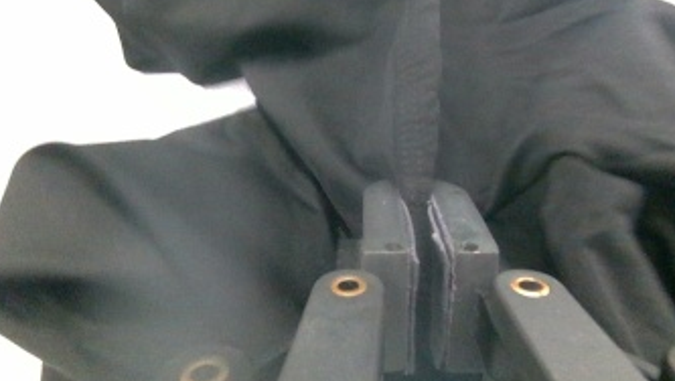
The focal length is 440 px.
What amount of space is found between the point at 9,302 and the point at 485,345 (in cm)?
12.7

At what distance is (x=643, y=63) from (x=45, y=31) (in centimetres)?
26.3

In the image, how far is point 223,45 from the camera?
0.564 ft

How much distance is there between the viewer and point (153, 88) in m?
0.191

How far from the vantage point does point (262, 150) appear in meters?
0.159

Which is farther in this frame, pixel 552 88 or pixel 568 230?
pixel 552 88

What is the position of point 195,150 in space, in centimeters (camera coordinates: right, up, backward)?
(-5.0, 1.4, -16.0)

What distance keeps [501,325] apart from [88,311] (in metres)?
0.122

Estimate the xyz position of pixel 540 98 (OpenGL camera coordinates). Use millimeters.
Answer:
(76, 35, -159)

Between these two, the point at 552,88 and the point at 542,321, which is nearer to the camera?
the point at 542,321

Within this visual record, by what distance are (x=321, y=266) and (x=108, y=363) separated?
64 mm

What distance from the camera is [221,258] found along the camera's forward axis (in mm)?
134

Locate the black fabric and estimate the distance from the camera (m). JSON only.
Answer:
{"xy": [601, 98], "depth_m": 0.155}

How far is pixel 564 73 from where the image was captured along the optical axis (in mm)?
162

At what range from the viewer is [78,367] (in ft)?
0.405

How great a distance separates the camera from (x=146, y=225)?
142mm

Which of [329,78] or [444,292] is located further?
[329,78]

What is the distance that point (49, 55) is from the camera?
0.685ft
